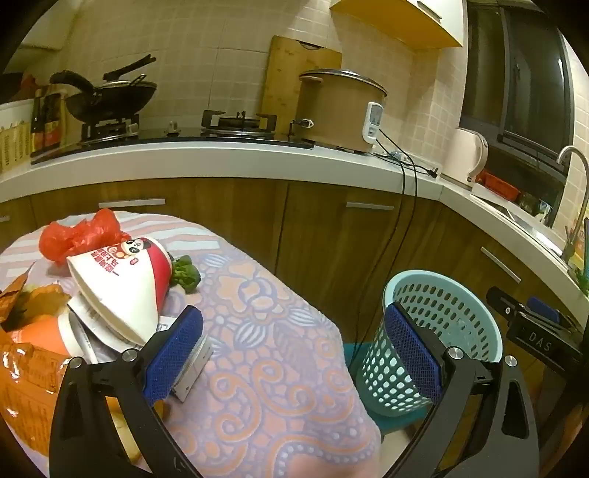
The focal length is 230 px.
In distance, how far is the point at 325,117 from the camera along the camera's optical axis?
52.4cm

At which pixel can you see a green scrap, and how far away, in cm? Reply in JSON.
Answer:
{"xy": [185, 274], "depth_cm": 20.2}

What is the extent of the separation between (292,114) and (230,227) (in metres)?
0.61

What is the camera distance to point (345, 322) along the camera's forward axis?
72.0cm

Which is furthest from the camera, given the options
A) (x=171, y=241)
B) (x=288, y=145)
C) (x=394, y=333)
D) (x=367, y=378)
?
(x=288, y=145)

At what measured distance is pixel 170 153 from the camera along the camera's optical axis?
0.982ft

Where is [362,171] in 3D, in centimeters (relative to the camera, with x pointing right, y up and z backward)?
(13.6, 14.5, -42.1)

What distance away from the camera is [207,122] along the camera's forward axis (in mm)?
543

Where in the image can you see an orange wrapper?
[26, 382]

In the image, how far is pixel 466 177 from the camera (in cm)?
65.5

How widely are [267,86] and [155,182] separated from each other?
2.103 feet

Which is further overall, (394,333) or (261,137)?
(261,137)

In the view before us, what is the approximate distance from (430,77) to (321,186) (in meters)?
0.98

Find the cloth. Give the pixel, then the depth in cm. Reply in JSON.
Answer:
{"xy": [265, 349], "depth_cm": 17.5}

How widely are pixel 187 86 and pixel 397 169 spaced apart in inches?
31.60

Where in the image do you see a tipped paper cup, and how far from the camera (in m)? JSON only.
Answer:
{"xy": [124, 283], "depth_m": 0.125}

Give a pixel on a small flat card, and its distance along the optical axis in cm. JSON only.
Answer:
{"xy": [193, 371], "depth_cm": 13.3}

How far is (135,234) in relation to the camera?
0.840ft

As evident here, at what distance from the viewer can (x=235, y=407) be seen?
125mm

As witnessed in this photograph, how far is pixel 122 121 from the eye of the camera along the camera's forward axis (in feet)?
1.46

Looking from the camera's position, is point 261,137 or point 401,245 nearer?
point 261,137

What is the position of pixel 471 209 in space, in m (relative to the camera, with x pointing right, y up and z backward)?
(0.444, 0.089, -0.435)

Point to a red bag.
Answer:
(77, 237)
